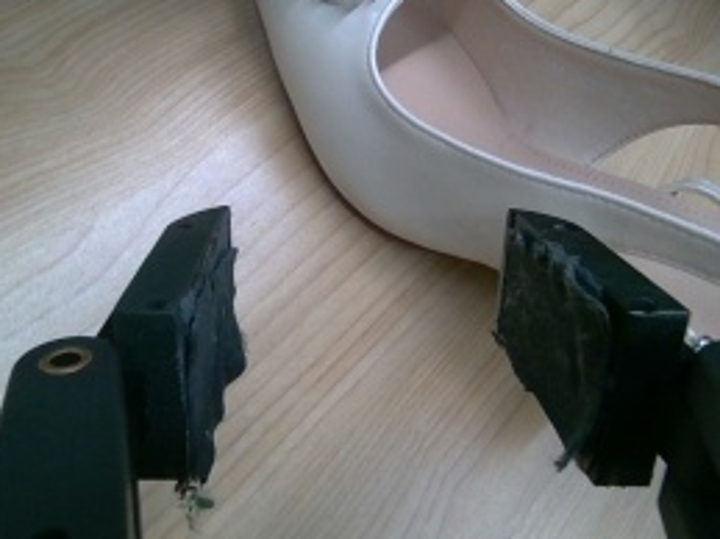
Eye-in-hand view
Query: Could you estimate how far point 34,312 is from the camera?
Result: 14.1 cm
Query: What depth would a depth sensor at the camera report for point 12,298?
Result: 14.0 cm
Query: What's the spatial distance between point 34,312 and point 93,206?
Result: 3.2 cm
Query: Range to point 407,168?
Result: 16.2 cm
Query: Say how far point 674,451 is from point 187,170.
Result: 13.7 cm
